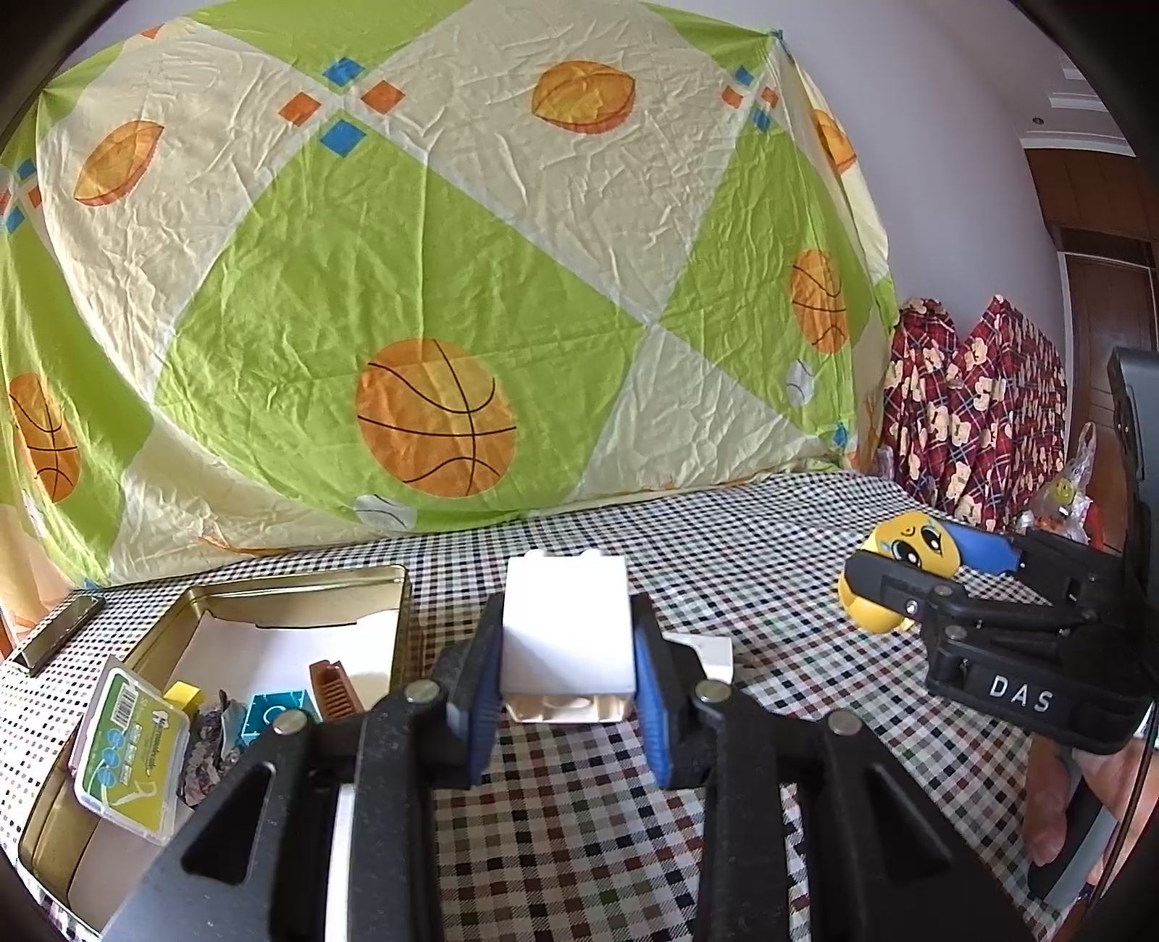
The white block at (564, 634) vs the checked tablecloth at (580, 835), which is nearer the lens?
white block

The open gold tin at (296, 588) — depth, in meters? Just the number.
0.281

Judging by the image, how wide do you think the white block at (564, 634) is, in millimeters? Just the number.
31

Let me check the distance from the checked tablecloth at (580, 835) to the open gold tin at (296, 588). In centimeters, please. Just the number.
25.8

